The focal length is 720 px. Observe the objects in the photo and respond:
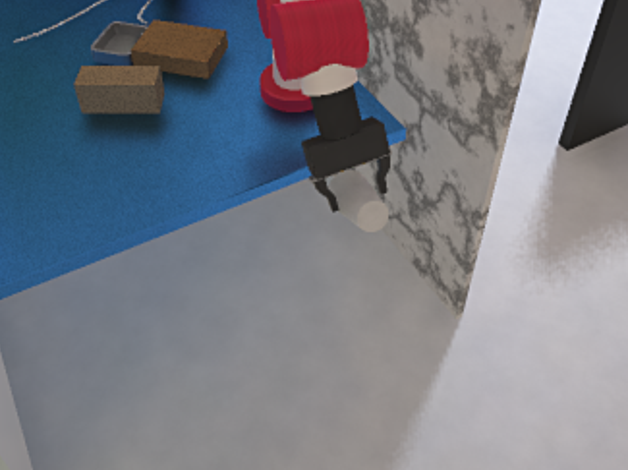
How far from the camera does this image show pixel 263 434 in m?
1.767

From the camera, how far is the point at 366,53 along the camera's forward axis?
36.74 inches

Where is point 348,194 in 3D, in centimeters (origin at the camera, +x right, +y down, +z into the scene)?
(5.0, -6.0, 105.2)

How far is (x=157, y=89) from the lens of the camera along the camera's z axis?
1.318m

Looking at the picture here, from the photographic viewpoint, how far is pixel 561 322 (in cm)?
197.5

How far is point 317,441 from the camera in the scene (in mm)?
1756

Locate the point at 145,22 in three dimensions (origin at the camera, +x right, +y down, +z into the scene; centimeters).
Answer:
(-36.9, -46.6, 153.7)

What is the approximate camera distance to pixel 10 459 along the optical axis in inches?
57.42

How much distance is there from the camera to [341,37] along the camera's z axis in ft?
2.988

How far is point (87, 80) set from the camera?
51.23 inches

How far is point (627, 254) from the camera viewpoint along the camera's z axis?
2.124 meters

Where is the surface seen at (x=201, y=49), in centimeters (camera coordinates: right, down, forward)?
(-22.4, -37.1, 140.9)
